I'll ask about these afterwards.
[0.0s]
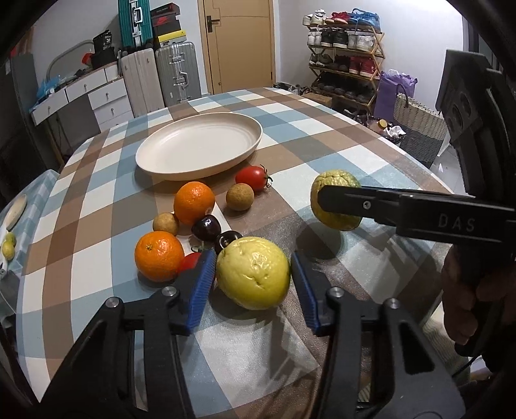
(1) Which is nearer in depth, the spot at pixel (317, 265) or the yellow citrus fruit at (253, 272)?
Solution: yellow citrus fruit at (253, 272)
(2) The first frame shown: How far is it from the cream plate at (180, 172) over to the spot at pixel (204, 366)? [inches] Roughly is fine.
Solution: 8
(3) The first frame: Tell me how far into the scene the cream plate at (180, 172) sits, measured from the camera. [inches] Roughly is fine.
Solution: 8
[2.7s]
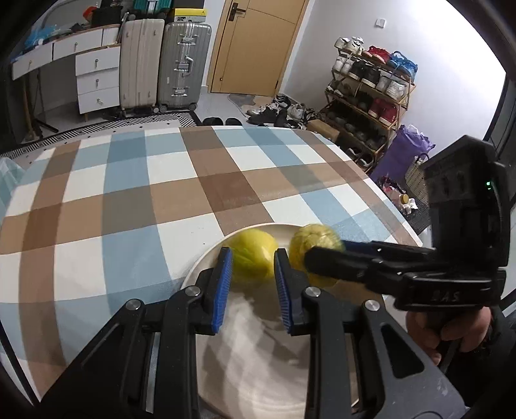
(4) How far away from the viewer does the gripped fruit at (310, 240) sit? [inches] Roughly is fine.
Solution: 6
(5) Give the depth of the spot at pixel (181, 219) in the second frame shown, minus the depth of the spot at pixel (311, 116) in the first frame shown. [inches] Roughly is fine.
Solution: -7
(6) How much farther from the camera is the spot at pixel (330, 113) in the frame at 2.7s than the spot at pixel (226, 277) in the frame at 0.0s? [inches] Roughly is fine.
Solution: 58
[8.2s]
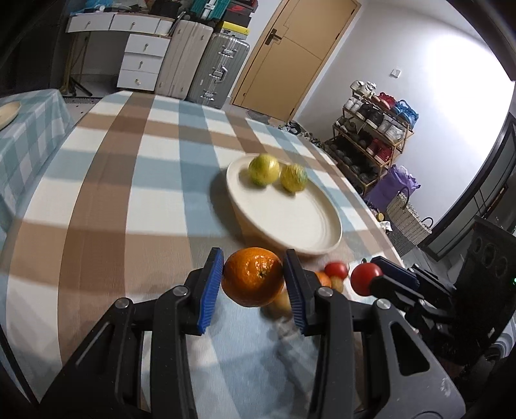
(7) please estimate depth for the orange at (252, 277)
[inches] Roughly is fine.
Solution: 4
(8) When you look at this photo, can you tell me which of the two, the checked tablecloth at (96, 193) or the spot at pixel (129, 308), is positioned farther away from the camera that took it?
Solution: checked tablecloth at (96, 193)
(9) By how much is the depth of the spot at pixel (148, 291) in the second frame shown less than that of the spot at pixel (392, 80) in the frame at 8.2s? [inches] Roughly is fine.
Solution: 51
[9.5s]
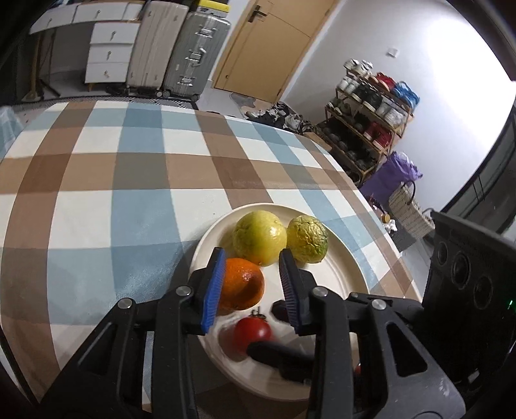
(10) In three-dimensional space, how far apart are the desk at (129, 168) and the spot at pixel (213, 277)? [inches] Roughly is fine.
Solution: 7
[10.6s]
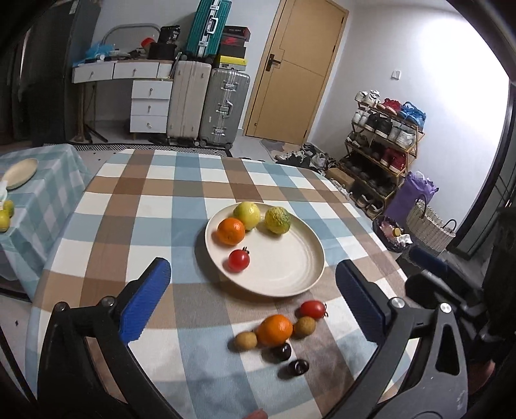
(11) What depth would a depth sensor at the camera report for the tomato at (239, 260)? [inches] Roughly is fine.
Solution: 10
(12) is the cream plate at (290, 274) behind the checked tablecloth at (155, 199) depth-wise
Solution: no
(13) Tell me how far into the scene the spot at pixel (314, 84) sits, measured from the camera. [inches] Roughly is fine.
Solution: 89
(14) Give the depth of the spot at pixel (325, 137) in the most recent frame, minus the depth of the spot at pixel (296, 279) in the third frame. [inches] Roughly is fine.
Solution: 95
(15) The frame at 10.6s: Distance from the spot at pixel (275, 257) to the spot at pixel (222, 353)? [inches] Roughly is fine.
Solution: 7
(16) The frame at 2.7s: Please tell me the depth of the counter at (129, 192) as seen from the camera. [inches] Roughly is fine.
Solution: 8
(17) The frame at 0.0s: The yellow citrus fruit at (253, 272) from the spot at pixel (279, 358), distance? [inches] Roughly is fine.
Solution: 3
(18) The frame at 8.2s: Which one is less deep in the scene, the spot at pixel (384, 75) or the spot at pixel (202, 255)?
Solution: spot at pixel (202, 255)
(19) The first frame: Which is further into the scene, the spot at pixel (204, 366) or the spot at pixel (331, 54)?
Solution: spot at pixel (331, 54)
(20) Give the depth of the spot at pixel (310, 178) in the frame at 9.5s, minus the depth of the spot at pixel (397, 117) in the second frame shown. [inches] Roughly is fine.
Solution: -30
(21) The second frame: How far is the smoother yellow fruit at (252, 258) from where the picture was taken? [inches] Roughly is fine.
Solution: 6
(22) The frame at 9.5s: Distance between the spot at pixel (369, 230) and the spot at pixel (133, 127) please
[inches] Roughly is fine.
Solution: 18
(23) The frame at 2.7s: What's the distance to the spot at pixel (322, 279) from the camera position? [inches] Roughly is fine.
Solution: 5
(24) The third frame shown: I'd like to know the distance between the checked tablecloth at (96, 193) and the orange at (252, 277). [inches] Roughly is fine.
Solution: 8
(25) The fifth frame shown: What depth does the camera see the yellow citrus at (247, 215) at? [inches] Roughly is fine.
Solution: 13
